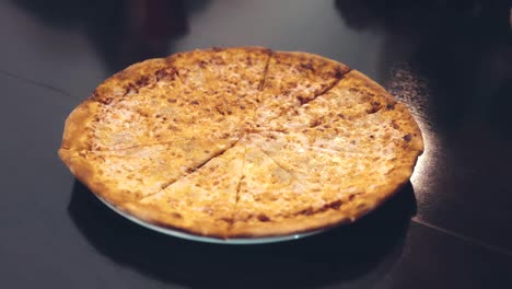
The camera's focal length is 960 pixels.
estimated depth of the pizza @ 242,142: 35.7 inches
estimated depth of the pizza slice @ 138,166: 33.4 inches
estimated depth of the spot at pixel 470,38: 44.3 inches
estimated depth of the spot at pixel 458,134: 36.8 inches
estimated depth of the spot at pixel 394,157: 33.5 inches
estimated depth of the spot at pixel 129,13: 46.6 inches
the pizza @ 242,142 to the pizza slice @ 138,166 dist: 4.3 inches
